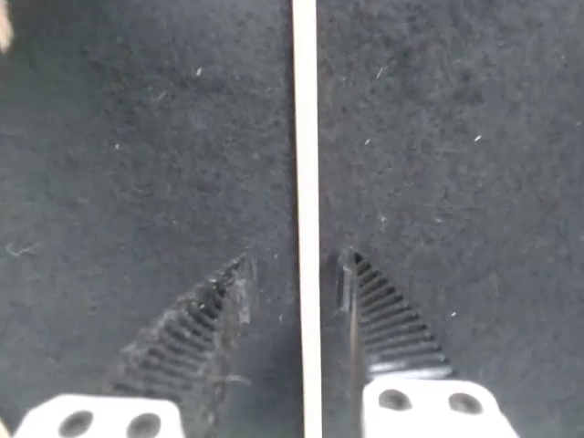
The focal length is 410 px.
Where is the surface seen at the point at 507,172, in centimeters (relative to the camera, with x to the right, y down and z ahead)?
(6.8, -1.3, 12.8)

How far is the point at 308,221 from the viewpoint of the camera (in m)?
0.12

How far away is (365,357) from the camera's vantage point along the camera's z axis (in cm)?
8.8

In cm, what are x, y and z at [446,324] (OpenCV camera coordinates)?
(5.2, 3.6, 13.7)

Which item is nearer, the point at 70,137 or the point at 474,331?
the point at 70,137

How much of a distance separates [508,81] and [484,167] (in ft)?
0.08

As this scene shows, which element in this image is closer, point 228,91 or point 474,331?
point 228,91

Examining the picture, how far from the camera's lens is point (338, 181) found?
0.406 feet

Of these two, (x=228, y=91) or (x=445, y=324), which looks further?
(x=445, y=324)

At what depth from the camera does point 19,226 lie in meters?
0.12

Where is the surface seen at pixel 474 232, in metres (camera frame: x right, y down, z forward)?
(0.059, 0.006, 0.131)

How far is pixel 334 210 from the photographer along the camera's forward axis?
125mm

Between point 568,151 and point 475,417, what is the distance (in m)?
0.10

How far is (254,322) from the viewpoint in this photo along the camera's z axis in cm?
13.1

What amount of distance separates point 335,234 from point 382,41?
2.24 inches

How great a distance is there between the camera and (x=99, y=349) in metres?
0.13

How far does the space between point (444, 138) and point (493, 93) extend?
19 millimetres

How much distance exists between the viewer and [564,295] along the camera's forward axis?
0.454 feet

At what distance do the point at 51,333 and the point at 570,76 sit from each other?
0.571 feet

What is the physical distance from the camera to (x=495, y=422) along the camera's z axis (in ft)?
0.24
